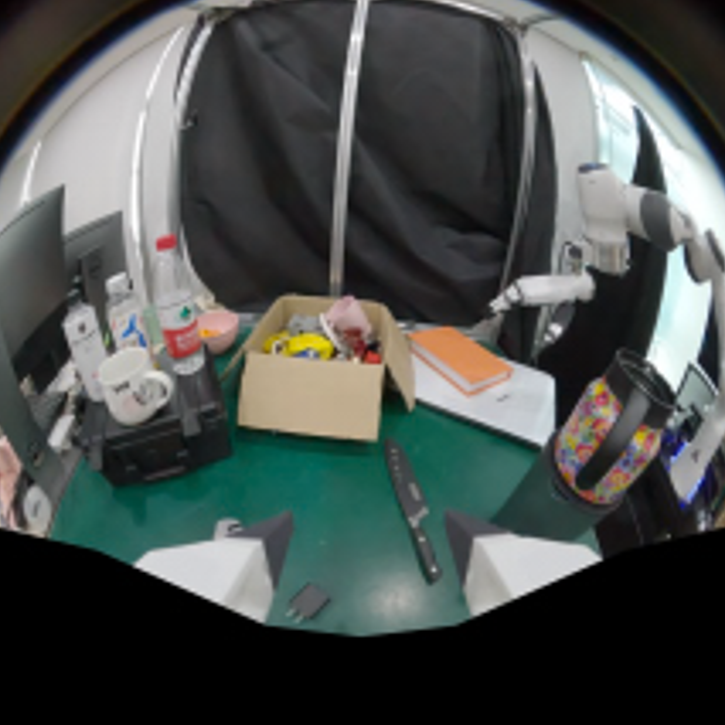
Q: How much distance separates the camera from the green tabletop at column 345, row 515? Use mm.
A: Around 387 mm.
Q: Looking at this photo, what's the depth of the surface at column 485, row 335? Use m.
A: Around 0.86 m.
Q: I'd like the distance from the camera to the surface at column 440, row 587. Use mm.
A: Around 295 mm.
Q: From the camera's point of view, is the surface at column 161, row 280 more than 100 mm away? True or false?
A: True.
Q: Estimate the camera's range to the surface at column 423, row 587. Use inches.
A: Around 12 in.
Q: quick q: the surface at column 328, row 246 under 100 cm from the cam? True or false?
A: True.
